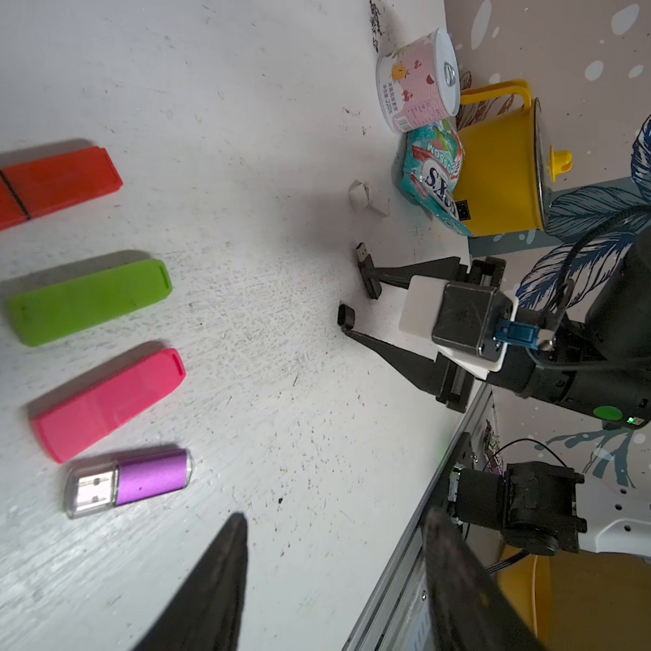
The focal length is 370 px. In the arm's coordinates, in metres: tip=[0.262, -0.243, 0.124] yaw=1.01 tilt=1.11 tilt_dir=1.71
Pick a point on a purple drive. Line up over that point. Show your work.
Purple drive: at (152, 478)
Where the gripper would land: (129, 471)
Error right in the picture ≈ 0.010 m
Error up in the picture ≈ -0.004 m
Picture right, in the arm's axes = (cos(yaw), sin(yaw)) = (cos(1.01), sin(1.01)) = (0.532, 0.847)
Picture up, in the arm's axes = (-sin(yaw), cos(yaw)) = (-0.847, 0.532)
Move = error right × picture right + error up × picture up = 0.010 × (0.532, 0.847) + (-0.004) × (-0.847, 0.532) = (0.009, 0.006) m
Goal = tip + move = (0.262, -0.243) + (0.009, 0.006) = (0.271, -0.237) m
Length of the move = √(0.009² + 0.006²) = 0.011 m
Lined up to begin with (within 0.02 m)? 0.011 < 0.02, so yes
